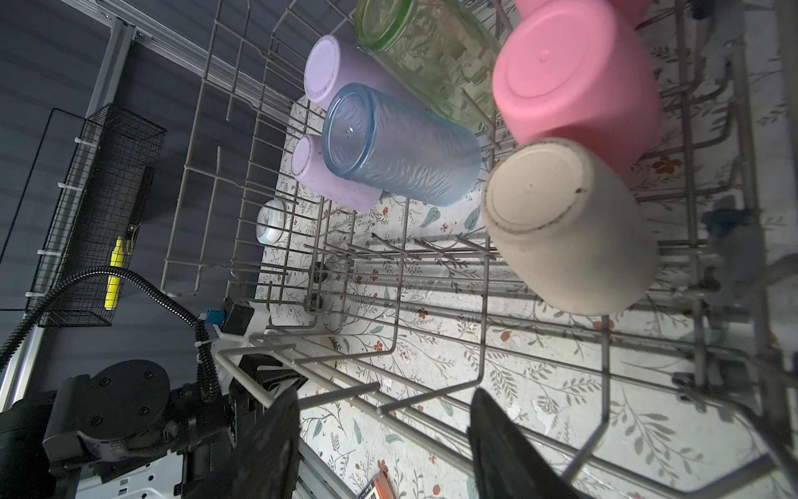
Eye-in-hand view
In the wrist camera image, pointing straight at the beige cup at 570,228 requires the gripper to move up.
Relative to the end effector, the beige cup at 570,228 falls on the right.
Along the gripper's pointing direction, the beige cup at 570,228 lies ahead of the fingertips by 2 inches.
